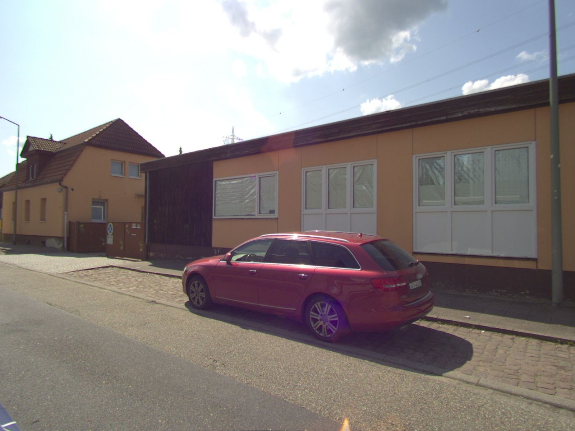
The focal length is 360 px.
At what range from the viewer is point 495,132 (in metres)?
7.40

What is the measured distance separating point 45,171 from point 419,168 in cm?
2350

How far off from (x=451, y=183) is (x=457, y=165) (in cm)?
39

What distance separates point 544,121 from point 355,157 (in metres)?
3.82

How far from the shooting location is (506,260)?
7.28 metres

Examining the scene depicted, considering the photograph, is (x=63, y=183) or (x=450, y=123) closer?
(x=450, y=123)

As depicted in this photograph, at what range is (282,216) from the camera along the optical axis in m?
10.6

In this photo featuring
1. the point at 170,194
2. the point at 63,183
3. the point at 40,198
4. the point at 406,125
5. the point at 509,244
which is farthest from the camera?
the point at 40,198

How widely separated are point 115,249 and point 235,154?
8834 mm

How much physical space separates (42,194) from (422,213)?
22.9 m

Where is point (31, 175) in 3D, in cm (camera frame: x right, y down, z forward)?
(-1768, -268, 2366)

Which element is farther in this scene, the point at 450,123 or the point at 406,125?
the point at 406,125

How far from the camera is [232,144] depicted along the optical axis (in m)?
11.7

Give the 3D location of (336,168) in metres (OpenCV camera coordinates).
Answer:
(1.29, -1.21, 9.59)

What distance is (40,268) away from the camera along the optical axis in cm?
1135

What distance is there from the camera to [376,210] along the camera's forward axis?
8.87 meters

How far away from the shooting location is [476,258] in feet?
24.7

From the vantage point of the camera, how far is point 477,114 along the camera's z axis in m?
7.65

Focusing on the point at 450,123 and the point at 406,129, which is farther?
the point at 406,129

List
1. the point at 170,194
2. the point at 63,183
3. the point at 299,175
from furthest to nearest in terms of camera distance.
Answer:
the point at 63,183, the point at 170,194, the point at 299,175

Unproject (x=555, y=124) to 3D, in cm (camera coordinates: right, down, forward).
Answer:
(466, -154, 658)

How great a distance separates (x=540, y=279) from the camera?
22.7 feet

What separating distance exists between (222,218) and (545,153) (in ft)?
28.7
